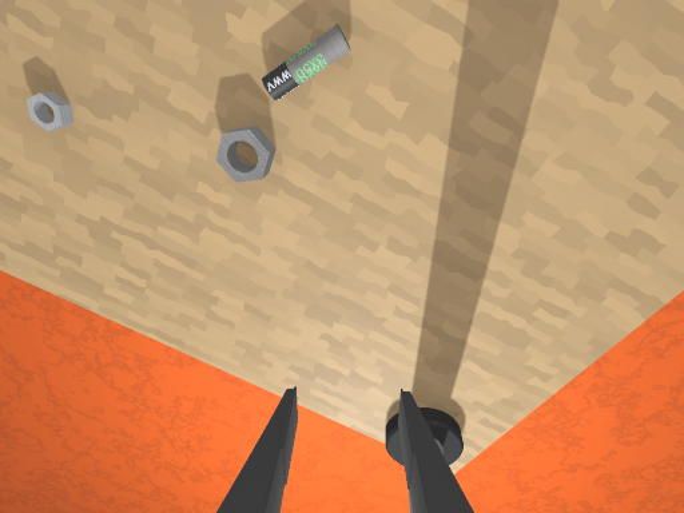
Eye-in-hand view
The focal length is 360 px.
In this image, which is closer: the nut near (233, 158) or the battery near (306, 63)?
the battery

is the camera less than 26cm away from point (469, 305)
no

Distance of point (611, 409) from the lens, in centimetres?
126.1cm

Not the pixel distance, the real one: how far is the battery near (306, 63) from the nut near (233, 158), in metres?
0.095m

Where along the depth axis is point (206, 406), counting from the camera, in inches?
58.1in

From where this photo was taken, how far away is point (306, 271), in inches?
13.7in

